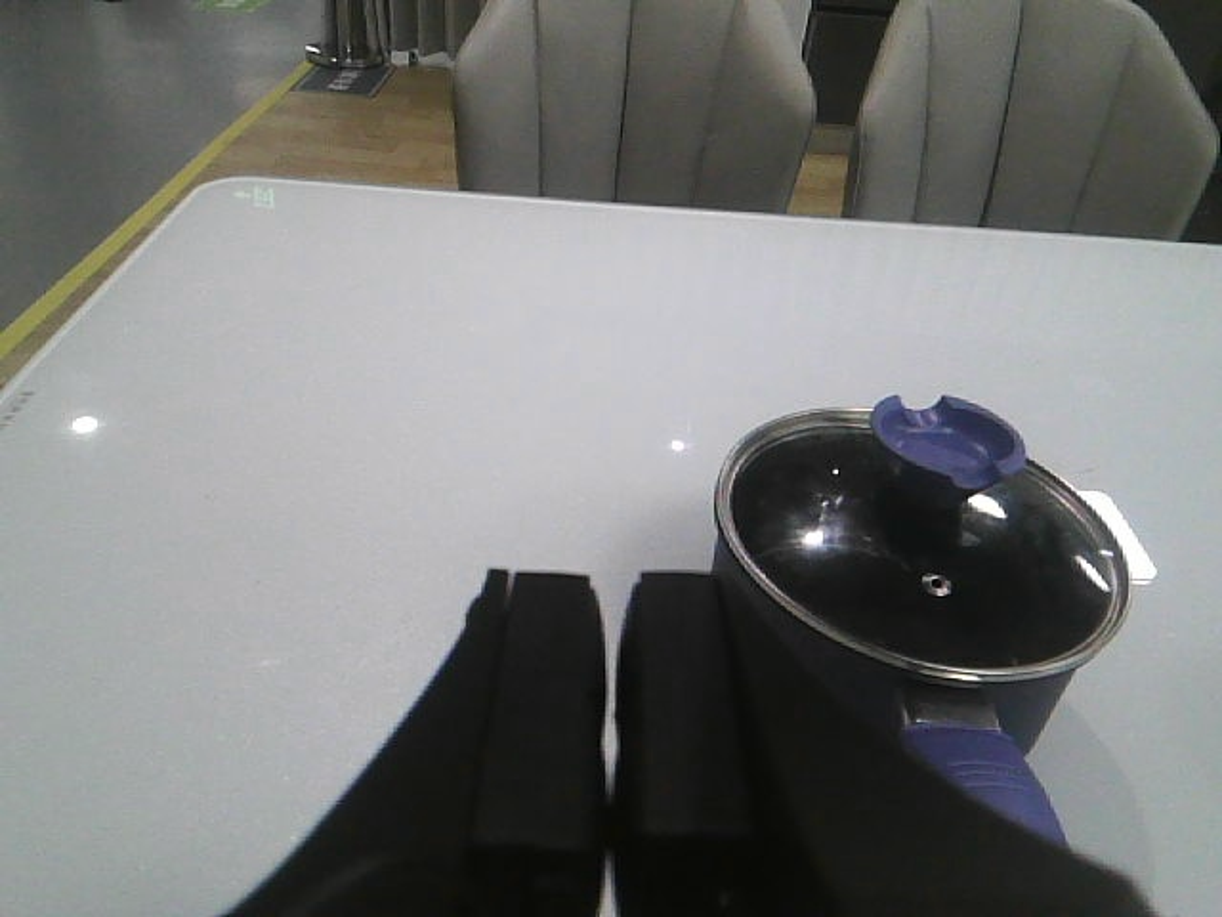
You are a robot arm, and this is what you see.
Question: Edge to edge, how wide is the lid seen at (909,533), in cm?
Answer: 11.1

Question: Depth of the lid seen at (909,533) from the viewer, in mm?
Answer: 380

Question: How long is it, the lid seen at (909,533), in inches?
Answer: 6.5

